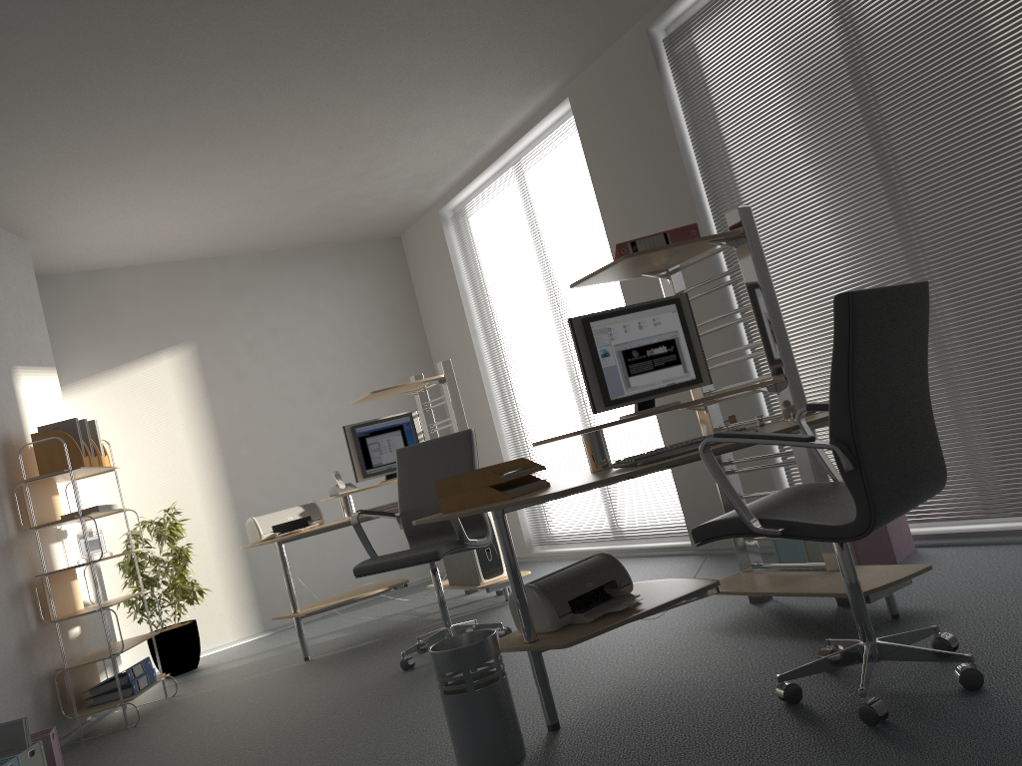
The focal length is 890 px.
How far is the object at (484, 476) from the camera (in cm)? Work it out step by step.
Edge pixels: (438, 495), (544, 466)
Actual size ≈ 37.2 cm
Size in the image = √((544 − 438)² + (495 − 466)²) = 110 px
Depth = focal length × actual size ÷ size in the image = 890 × 37.2 ÷ 110 = 301.0 cm
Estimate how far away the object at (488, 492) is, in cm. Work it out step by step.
Edge pixels: (440, 508), (549, 483)
Actual size ≈ 37.9 cm
Size in the image = √((549 − 440)² + (508 − 483)²) = 112 px
Depth = focal length × actual size ÷ size in the image = 890 × 37.9 ÷ 112 = 301.2 cm
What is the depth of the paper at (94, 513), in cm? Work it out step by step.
Edge pixels: (60, 516), (121, 507)
Actual size ≈ 34.5 cm
Size in the image = √((121 − 60)² + (516 − 507)²) = 62 px
Depth = focal length × actual size ÷ size in the image = 890 × 34.5 ÷ 62 = 495.2 cm
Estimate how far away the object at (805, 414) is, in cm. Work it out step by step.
Edge pixels: (783, 417), (826, 412)
Actual size ≈ 15.8 cm
Size in the image = √((826 − 783)² + (417 − 412)²) = 43 px
Depth = focal length × actual size ÷ size in the image = 890 × 15.8 ÷ 43 = 327.0 cm
